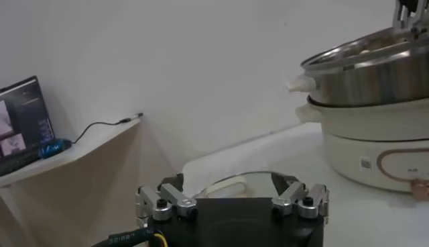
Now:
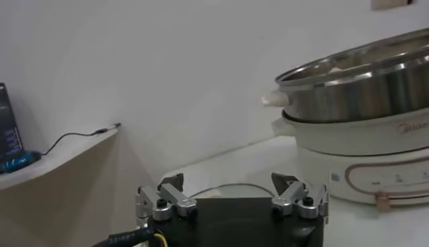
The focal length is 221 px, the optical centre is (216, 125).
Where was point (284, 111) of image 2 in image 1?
[310, 96]
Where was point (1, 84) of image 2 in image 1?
[34, 76]
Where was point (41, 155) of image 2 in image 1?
[71, 143]
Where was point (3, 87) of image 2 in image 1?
[35, 80]
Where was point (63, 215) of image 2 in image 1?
[92, 200]
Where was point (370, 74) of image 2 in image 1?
[407, 53]
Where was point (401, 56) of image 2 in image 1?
out of view
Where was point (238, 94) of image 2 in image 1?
[259, 82]
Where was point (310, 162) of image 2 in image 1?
[337, 148]
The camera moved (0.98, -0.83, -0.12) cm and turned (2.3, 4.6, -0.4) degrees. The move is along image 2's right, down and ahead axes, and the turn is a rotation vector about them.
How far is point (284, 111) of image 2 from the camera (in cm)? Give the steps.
In image 1: (310, 96)
Lens distortion: small
Corrected for the turn = (310, 96) rotated by (-2.3, -4.6, 0.4) degrees = (290, 106)
Shift in x = 290 − 284 = 6 px, too small to triangulate
Depth ≈ 43.4 cm
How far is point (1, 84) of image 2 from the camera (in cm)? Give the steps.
In image 1: (34, 76)
Lens distortion: small
Corrected for the turn = (34, 76) rotated by (-2.3, -4.6, 0.4) degrees = (4, 81)
Shift in x = 4 − 1 = 3 px, too small to triangulate
Depth ≈ 69.7 cm
